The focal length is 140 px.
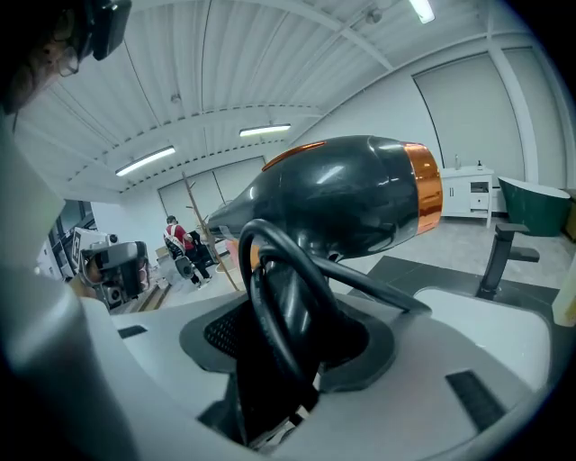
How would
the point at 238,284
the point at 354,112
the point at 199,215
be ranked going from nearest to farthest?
the point at 199,215, the point at 238,284, the point at 354,112

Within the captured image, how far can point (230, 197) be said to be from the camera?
4060 mm

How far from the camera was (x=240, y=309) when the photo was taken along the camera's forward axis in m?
0.068

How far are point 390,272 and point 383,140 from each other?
51.8 cm

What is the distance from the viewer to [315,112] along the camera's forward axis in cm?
260.7

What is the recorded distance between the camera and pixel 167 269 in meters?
2.772

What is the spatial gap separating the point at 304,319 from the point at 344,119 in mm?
3709

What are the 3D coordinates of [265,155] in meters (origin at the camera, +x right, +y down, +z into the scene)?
(-0.805, -2.370, 4.229)

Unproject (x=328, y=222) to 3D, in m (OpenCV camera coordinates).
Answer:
(0.020, -0.002, 0.071)

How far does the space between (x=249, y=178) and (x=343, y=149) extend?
15.154 feet

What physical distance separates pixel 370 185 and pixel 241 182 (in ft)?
15.057

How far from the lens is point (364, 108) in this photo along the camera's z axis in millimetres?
2036

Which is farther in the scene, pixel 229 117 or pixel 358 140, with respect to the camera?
pixel 229 117

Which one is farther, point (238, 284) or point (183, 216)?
point (183, 216)

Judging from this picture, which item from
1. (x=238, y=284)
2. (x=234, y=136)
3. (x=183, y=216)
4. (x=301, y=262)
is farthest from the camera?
(x=183, y=216)

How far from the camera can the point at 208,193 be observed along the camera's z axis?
373.6 cm

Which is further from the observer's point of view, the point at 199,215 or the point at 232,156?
the point at 232,156

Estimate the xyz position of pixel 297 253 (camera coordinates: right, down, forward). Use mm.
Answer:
(4, 13, 64)

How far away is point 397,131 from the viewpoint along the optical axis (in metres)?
1.793

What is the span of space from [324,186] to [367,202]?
0.024 m

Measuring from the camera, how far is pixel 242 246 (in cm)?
7.3

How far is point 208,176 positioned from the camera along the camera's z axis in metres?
3.669

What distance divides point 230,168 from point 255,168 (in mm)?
791
